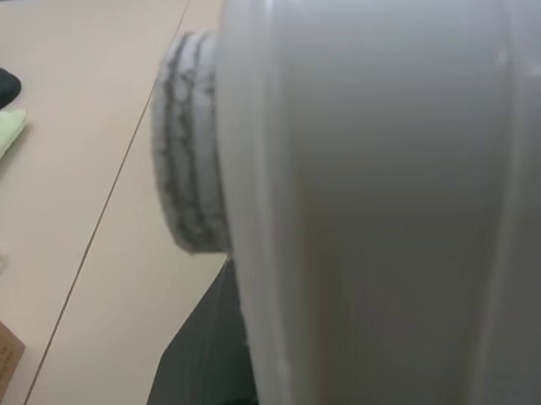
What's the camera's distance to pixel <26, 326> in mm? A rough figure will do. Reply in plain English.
Approximately 364 mm.

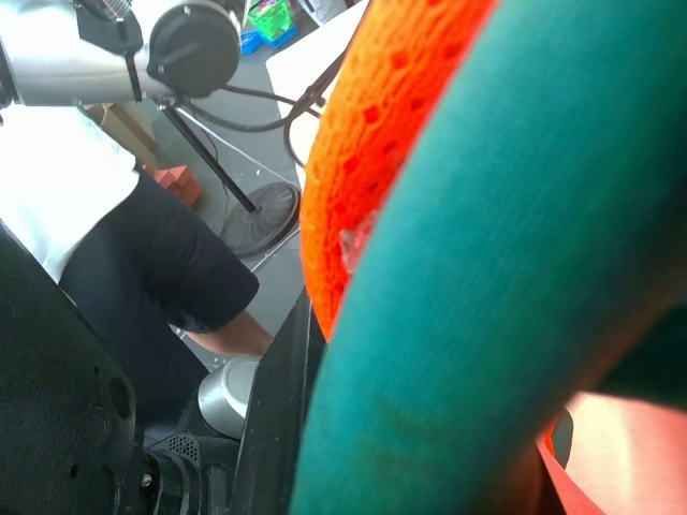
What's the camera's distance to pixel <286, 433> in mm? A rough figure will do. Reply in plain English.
Approximately 63 mm.

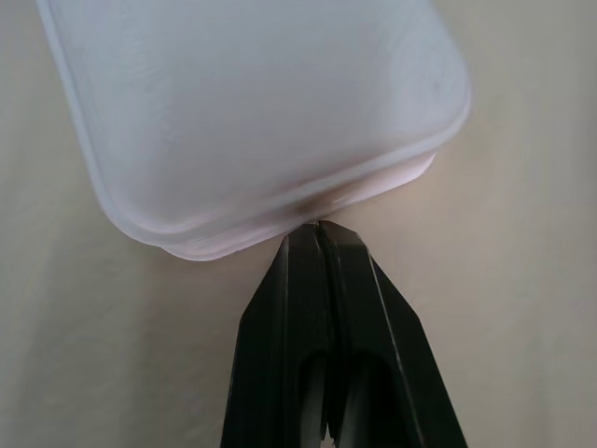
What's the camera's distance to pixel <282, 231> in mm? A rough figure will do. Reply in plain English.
Approximately 99 mm.

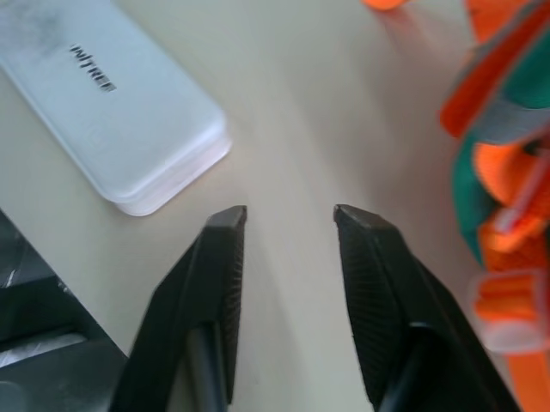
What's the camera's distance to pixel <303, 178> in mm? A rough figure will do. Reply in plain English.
Approximately 173 mm.

